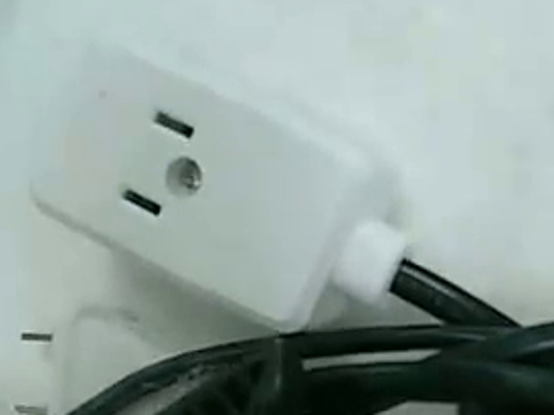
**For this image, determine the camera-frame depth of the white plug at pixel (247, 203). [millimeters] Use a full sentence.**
From where the picture was taken, the white plug at pixel (247, 203) is about 122 mm away.

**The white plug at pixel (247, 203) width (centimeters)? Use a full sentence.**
To grasp the white plug at pixel (247, 203), the gripper must open about 2.7 cm.

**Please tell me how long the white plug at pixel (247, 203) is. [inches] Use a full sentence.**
The length of the white plug at pixel (247, 203) is about 2.1 in.

